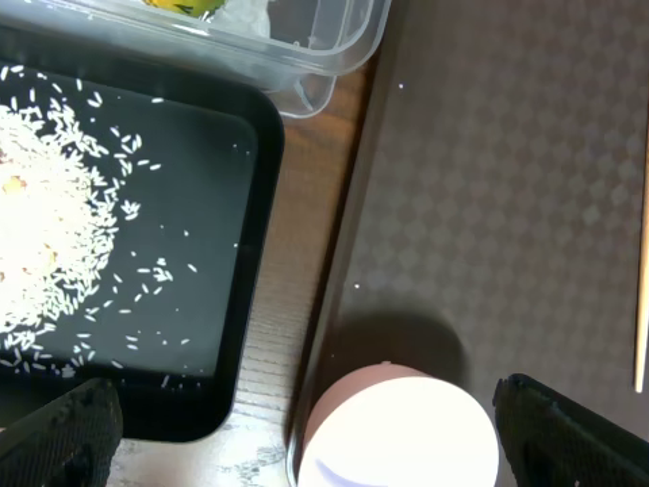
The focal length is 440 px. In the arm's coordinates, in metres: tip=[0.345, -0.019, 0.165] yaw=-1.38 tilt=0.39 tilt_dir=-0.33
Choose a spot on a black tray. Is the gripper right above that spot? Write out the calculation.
Black tray: at (212, 130)
Spot straight below the gripper: (246, 268)
Gap right in the image ≈ -0.018 m
Gap up in the image ≈ 0.080 m
Image right, in the arm's axes = (cos(yaw), sin(yaw)) = (cos(-1.38), sin(-1.38)) = (0.190, -0.982)
Image up, in the arm's axes = (-sin(yaw), cos(yaw)) = (0.982, 0.190)
Move = gap right × image right + gap up × image up = -0.018 × (0.190, -0.982) + 0.080 × (0.982, 0.190) = (0.075, 0.033) m
Target = tip + move = (0.345, -0.019) + (0.075, 0.033) = (0.420, 0.014) m
Length of the move = √(0.075² + 0.033²) = 0.082 m
Lined up (within 0.02 m)? 0.082 ≥ 0.02, so no
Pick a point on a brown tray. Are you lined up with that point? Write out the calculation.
Brown tray: at (483, 283)
Spot straight below the gripper: (246, 268)
Gap right in the image ≈ 0.157 m
Gap up in the image ≈ -0.014 m
Image right, in the arm's axes = (cos(yaw), sin(yaw)) = (cos(-1.38), sin(-1.38)) = (0.190, -0.982)
Image up, in the arm's axes = (-sin(yaw), cos(yaw)) = (0.982, 0.190)
Move = gap right × image right + gap up × image up = 0.157 × (0.190, -0.982) + (-0.014) × (0.982, 0.190) = (0.016, -0.157) m
Target = tip + move = (0.345, -0.019) + (0.016, -0.157) = (0.361, -0.176) m
Length of the move = √(0.016² + (-0.157)²) = 0.158 m
Lined up (within 0.02 m)? 0.158 ≥ 0.02, so no
